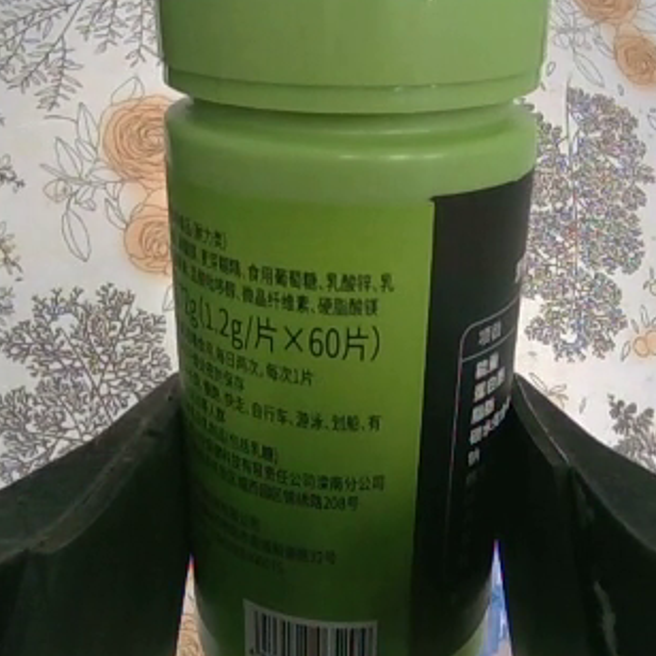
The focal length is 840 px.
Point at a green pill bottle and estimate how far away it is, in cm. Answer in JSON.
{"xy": [352, 137], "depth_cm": 9.1}
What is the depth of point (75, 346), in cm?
29.8
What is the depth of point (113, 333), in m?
0.303
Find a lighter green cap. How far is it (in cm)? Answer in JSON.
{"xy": [339, 20], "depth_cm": 8.5}
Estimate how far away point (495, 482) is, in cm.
12.0
